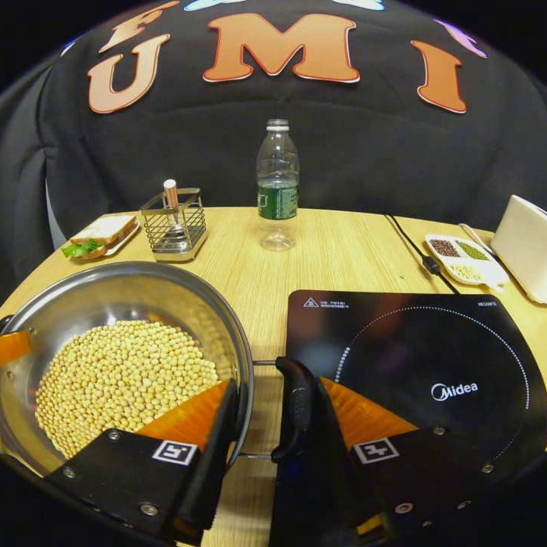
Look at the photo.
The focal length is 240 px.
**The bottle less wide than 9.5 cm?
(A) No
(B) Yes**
B

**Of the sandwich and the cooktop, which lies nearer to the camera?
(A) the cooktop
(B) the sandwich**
A

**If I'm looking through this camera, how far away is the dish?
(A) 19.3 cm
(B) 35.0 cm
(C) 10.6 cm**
B

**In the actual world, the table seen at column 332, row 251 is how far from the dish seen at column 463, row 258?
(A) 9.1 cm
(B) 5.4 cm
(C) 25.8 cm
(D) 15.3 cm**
C

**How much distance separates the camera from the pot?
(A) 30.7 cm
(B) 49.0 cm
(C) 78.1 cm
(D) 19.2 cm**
D

